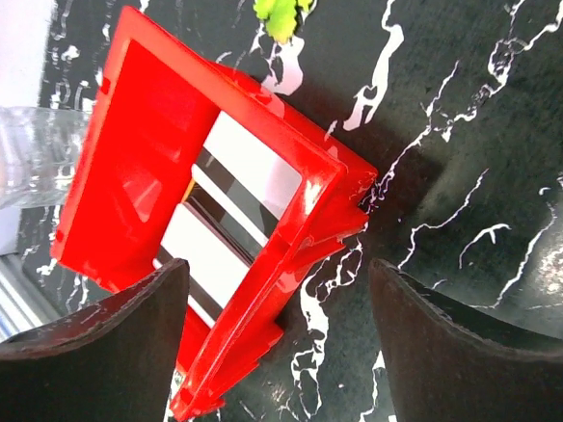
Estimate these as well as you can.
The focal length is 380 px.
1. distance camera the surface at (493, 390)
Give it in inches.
about 2.3 in
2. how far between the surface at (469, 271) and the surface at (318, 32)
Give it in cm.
about 14.0 cm
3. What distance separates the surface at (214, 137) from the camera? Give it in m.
about 0.217 m
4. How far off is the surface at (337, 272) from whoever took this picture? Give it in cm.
about 20.6 cm
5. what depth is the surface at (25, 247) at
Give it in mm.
about 391 mm
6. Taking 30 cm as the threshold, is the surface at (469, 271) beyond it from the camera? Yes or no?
no
